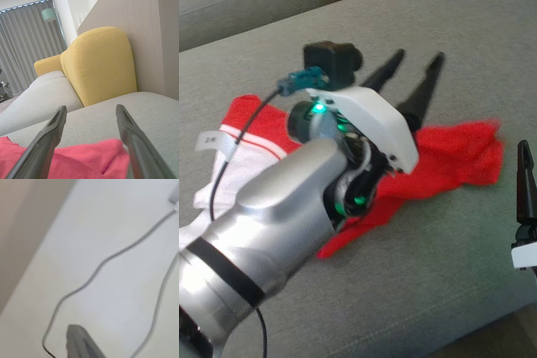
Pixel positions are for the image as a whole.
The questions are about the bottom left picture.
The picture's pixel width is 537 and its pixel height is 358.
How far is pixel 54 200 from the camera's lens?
757mm

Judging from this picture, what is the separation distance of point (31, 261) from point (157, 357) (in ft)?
1.40

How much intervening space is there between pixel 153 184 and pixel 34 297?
414mm

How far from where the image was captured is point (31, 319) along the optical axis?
87.8cm

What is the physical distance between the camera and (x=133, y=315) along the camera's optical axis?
0.82m

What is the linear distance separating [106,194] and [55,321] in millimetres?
367

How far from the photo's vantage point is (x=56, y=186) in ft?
2.36

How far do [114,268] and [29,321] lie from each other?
29.2cm

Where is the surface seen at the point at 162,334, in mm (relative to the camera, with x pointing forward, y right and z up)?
(809, 180, -169)

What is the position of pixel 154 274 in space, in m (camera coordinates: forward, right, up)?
(0.791, 0.152, -0.018)

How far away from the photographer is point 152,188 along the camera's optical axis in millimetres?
751

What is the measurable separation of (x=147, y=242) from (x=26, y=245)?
29.3 centimetres

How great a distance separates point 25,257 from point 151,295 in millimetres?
337

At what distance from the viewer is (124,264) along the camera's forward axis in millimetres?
811

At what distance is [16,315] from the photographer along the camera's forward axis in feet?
2.90

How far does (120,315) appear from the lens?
32.47 inches

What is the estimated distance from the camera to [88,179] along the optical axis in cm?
79.9

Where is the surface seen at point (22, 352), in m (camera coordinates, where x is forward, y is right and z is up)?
(0.508, -0.116, -0.149)
